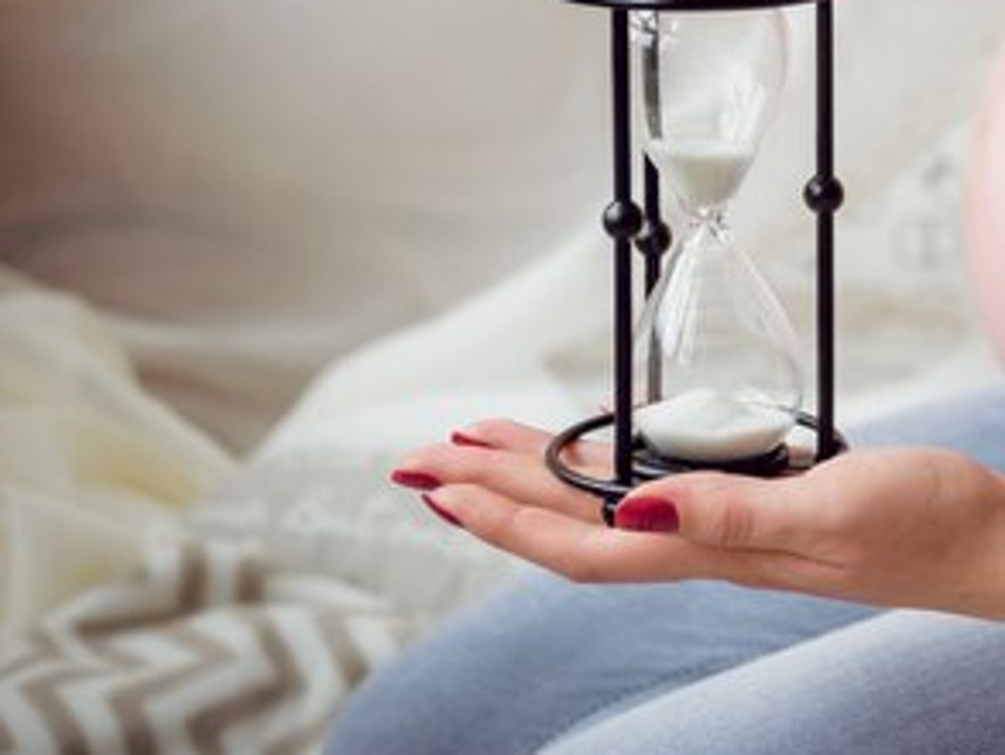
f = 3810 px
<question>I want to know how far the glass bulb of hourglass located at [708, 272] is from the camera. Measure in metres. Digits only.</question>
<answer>1.018</answer>
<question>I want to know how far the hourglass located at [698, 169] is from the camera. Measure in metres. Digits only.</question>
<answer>0.987</answer>
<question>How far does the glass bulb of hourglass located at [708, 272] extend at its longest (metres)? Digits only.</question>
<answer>0.118</answer>
